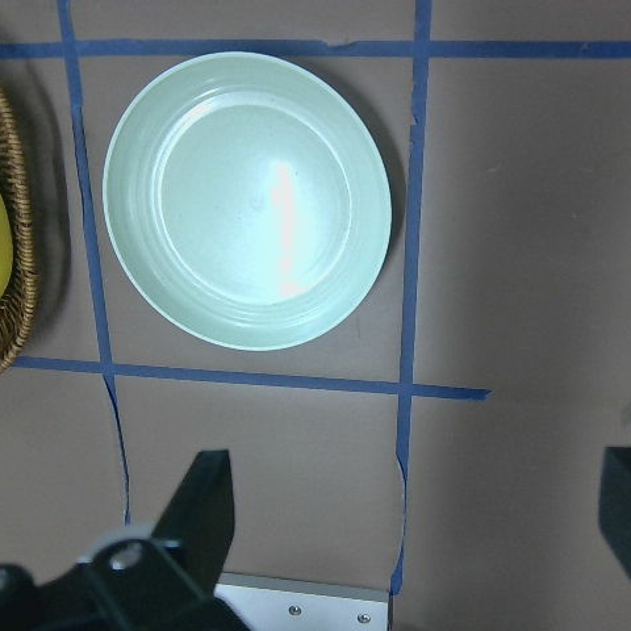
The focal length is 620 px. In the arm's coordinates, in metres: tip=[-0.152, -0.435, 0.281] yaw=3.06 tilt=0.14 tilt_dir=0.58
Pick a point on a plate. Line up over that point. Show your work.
Plate: at (247, 209)
Spot straight below the gripper: (439, 254)
Error right in the picture: about -0.131 m
Error up in the picture: about 0.031 m
Picture right, in the arm's axes = (cos(yaw), sin(yaw)) = (cos(3.06), sin(3.06)) = (-0.997, 0.082)
Picture up, in the arm's axes = (-sin(yaw), cos(yaw)) = (-0.082, -0.997)
Move = error right * picture right + error up * picture up = -0.131 * (-0.997, 0.082) + 0.031 * (-0.082, -0.997) = (0.128, -0.042) m
Goal = tip + move = (-0.152, -0.435) + (0.128, -0.042) = (-0.024, -0.477) m
Distance to move = sqrt(0.128^2 + (-0.042)^2) = 0.135 m
Lined up before moving (within 0.02 m)? 0.135 >= 0.02, so no
